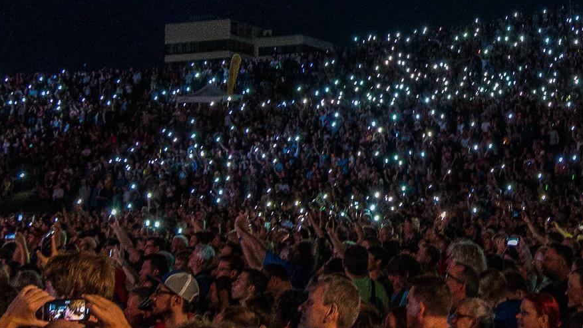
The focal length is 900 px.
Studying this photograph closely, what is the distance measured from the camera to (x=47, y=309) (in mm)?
3732

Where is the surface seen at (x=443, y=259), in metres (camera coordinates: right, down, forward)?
(1.45, 0.90, 8.49)

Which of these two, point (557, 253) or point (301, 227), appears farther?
point (301, 227)

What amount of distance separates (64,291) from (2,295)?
2.51m

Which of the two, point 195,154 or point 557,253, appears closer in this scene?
point 557,253

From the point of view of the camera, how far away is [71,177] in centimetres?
2771

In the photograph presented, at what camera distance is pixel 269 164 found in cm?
2450

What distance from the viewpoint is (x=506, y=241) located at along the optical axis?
9.74 meters

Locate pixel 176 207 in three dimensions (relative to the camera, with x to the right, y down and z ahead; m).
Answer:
(-2.88, 1.07, 23.28)

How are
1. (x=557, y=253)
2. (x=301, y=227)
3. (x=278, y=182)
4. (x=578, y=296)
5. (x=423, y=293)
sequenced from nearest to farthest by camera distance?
(x=423, y=293), (x=578, y=296), (x=557, y=253), (x=301, y=227), (x=278, y=182)

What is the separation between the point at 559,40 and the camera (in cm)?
2985

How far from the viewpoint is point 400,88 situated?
1126 inches

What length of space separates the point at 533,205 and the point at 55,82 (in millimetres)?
23078

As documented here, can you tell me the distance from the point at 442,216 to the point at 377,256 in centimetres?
818

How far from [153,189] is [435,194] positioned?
8521 millimetres

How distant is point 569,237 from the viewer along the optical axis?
10484 mm

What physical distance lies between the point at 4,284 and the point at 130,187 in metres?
19.2

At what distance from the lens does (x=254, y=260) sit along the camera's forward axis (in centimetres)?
818

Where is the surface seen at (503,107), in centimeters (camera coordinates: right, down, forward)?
(555, -146, 2303)

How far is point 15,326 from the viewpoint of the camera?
12.2 feet

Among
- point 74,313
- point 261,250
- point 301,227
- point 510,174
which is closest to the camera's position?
point 74,313

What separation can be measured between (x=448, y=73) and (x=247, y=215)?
15547 millimetres

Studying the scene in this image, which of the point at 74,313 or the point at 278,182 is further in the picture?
the point at 278,182
